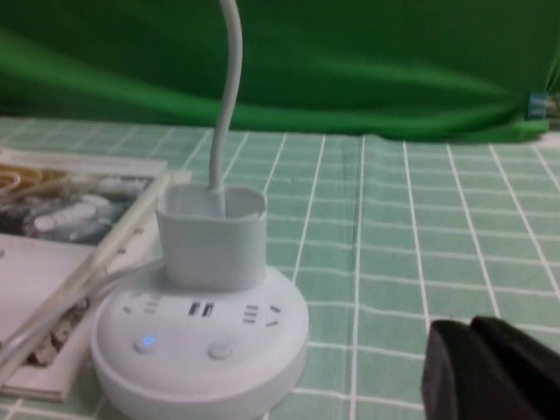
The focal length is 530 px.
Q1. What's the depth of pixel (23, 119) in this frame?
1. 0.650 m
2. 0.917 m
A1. 1.

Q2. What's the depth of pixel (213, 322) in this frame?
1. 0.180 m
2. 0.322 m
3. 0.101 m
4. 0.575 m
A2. 2.

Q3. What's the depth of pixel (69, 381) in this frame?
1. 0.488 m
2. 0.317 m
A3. 2.

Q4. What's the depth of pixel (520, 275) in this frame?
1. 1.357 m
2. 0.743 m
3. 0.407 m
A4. 3.

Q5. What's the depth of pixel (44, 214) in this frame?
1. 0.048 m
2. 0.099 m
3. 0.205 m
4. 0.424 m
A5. 4.

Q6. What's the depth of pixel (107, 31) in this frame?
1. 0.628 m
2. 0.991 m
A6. 1.

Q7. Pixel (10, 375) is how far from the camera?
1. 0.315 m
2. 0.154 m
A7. 1.

